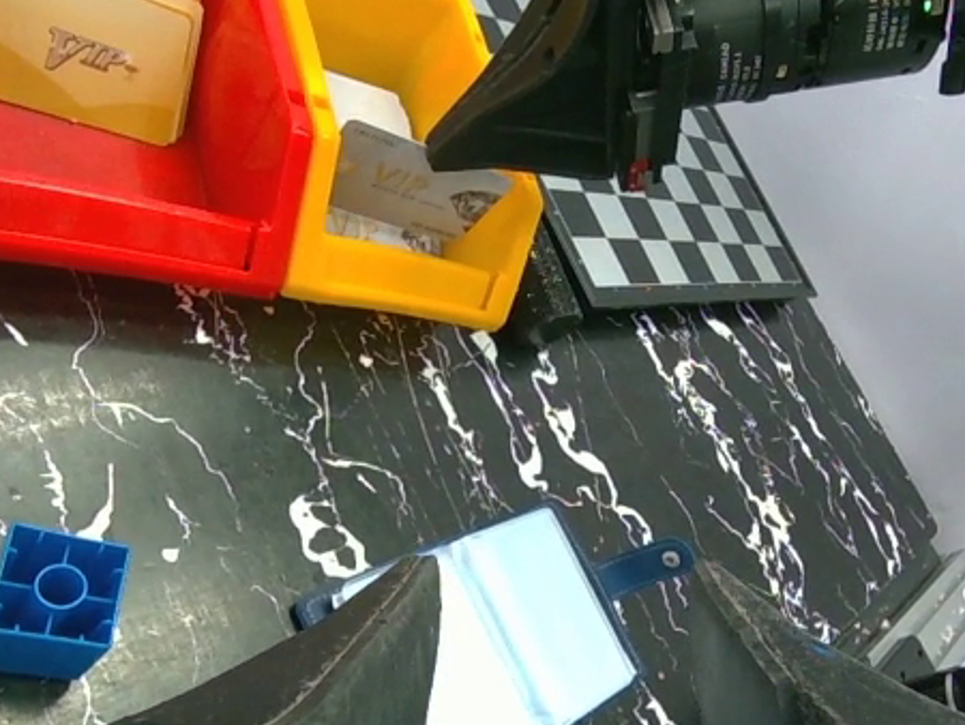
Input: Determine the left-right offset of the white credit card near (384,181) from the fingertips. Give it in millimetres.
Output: left: 85 millimetres
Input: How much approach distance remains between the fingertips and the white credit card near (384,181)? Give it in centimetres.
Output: 26.9 centimetres
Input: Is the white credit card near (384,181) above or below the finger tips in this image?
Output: above
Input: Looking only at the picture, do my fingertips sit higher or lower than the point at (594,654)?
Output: higher
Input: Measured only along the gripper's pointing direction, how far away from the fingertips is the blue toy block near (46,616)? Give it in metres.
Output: 0.038 metres
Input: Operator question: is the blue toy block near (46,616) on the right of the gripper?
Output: no
